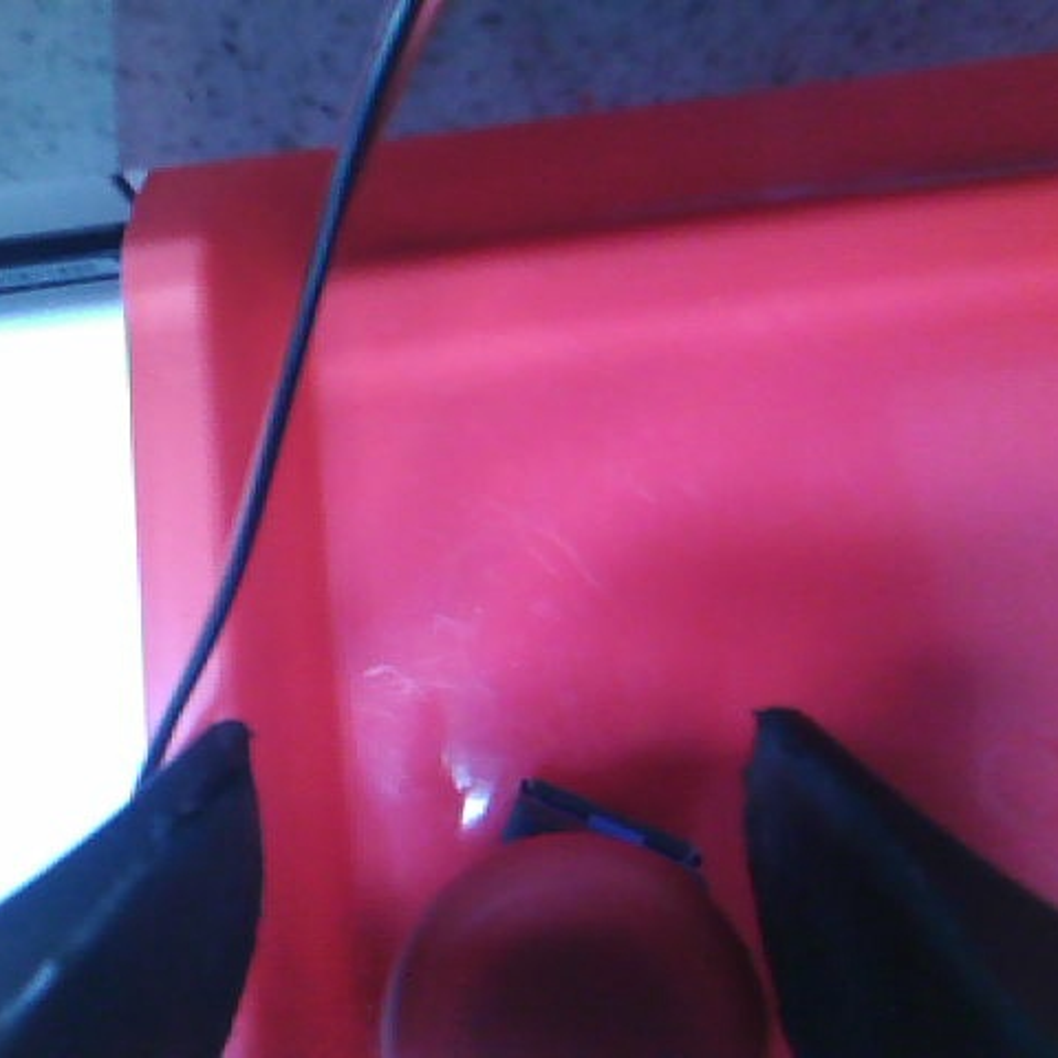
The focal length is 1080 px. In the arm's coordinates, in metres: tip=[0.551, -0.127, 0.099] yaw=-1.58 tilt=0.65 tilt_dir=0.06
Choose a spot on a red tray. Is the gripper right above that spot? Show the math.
Red tray: at (662, 452)
Going straight down, the gripper lands at: (547, 808)
Offset right in the picture: about 0.022 m
Offset up in the picture: about 0.060 m
Picture right, in the arm's axes = (cos(yaw), sin(yaw)) = (cos(-1.58), sin(-1.58)) = (-0.009, -1.000)
Picture up, in the arm's axes = (-sin(yaw), cos(yaw)) = (1.000, -0.009)
Move = offset right * picture right + offset up * picture up = 0.022 * (-0.009, -1.000) + 0.060 * (1.000, -0.009) = (0.060, -0.023) m
Target = tip + move = (0.551, -0.127) + (0.060, -0.023) = (0.611, -0.150) m
Length of the move = sqrt(0.060^2 + (-0.023)^2) = 0.064 m
Lined up (within 0.02 m)? 0.064 >= 0.02, so no
